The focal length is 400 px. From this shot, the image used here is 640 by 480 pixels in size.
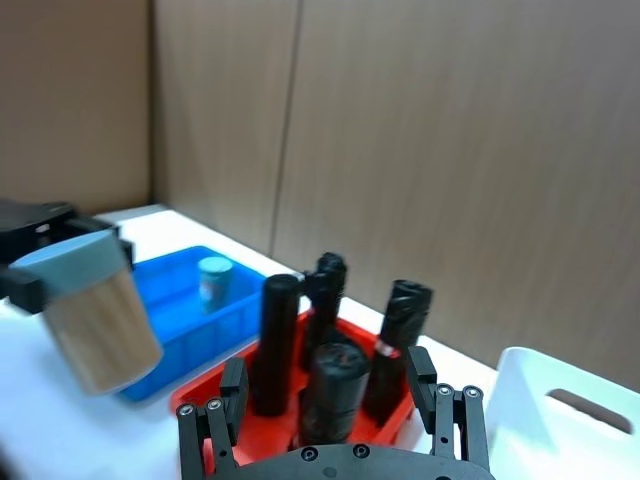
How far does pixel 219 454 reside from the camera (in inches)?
4.84

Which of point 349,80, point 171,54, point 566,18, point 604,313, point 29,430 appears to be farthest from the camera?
point 171,54

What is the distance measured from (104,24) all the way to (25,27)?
5.41 inches

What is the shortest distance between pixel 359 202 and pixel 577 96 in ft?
1.066

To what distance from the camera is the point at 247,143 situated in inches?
30.04

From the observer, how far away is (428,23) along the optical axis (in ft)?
1.725

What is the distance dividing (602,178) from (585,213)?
0.044 m

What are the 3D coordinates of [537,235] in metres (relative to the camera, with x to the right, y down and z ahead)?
(0.286, -0.007, 0.511)

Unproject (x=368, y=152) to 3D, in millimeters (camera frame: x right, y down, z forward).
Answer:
(79, -139, 622)

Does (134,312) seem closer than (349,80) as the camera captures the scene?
Yes

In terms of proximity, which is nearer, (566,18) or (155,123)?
(566,18)

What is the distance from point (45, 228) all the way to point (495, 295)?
538mm

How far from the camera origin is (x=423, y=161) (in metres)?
0.576

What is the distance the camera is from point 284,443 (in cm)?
40.8

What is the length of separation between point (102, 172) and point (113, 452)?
653 millimetres

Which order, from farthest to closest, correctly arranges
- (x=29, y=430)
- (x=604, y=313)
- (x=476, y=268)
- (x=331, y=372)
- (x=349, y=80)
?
(x=349, y=80) > (x=476, y=268) > (x=604, y=313) > (x=29, y=430) > (x=331, y=372)

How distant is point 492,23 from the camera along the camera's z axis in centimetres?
48.3

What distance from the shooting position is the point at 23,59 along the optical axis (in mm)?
670

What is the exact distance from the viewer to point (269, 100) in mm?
706

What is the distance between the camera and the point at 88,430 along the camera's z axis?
38.9 centimetres

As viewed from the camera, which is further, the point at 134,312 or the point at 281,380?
the point at 281,380

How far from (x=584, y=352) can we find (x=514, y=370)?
145mm

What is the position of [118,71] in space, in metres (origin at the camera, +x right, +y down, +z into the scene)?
(-0.412, -0.349, 0.804)
